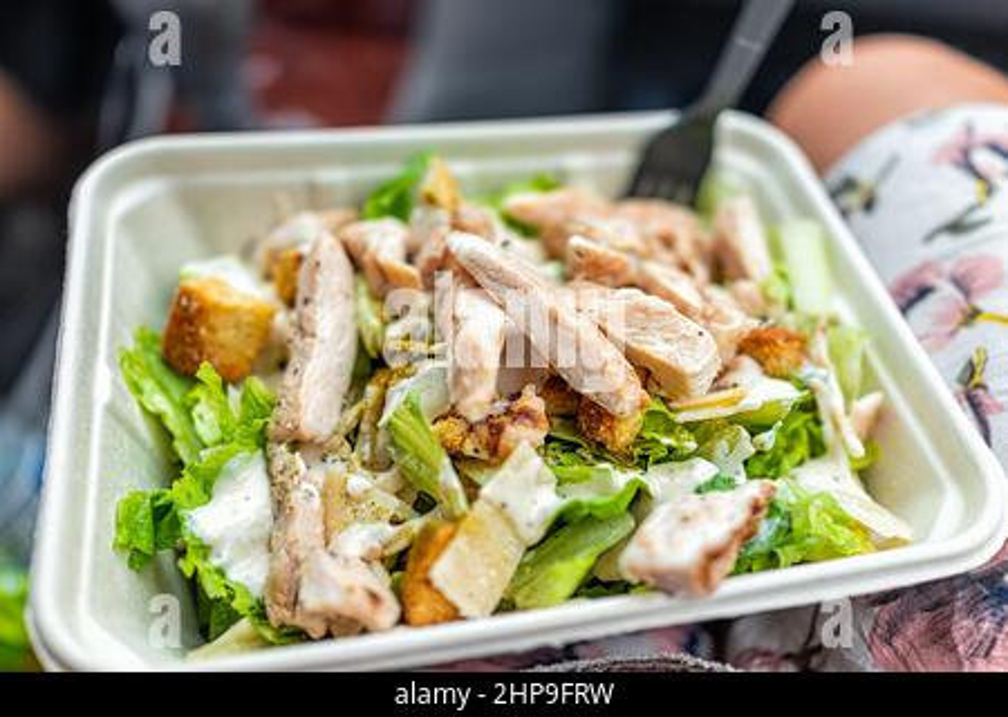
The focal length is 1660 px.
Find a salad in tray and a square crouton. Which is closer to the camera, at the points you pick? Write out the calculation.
Salad in tray: at (498, 411), depth: about 35.2 cm
Square crouton: at (216, 328), depth: about 38.7 cm
Depths: 35.2 < 38.7
Closer to the camera: salad in tray
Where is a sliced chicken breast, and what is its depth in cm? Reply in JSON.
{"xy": [319, 348], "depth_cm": 37.5}
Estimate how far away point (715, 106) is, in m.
0.45
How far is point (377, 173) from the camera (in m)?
0.45
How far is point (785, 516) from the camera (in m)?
0.35
